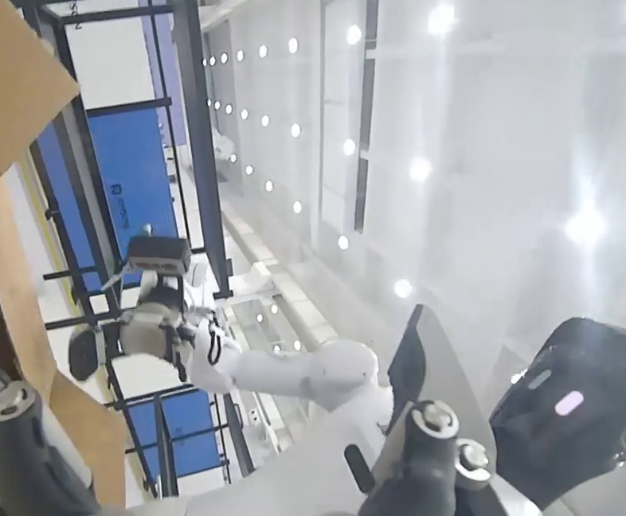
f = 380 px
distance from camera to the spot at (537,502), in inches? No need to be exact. 21 inches.
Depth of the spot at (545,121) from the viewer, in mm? 4621 millimeters.
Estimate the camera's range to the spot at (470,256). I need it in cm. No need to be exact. 542 centimeters.
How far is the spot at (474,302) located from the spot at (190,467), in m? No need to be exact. 4.14 meters.
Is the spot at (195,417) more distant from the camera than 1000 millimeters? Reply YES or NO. YES.
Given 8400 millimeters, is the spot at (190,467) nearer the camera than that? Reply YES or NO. YES.
